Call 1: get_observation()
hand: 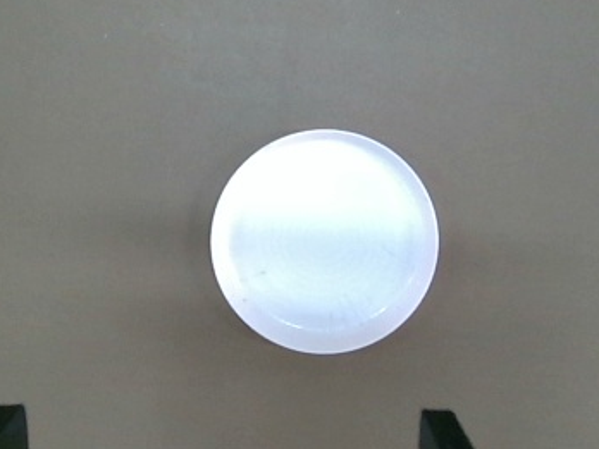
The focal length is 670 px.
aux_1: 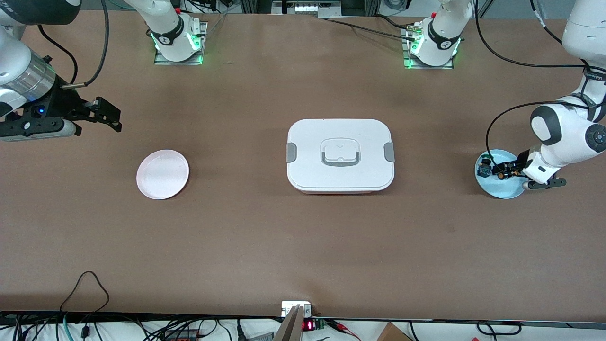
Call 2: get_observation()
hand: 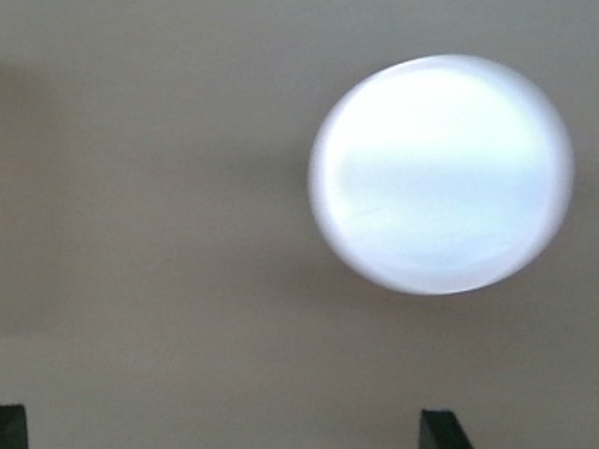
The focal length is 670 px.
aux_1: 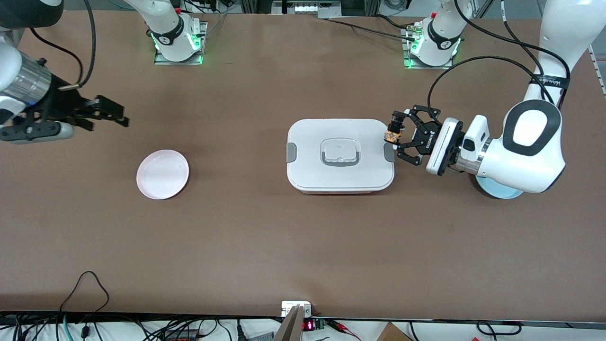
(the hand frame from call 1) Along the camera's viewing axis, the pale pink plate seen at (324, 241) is 555 mm out.
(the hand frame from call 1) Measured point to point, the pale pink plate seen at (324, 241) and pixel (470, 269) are 126 mm apart.
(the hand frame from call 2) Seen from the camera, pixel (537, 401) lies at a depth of 563 mm.
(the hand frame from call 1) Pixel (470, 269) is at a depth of 567 mm.
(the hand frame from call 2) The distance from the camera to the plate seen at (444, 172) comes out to 521 mm.
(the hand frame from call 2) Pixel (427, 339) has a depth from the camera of 566 mm.
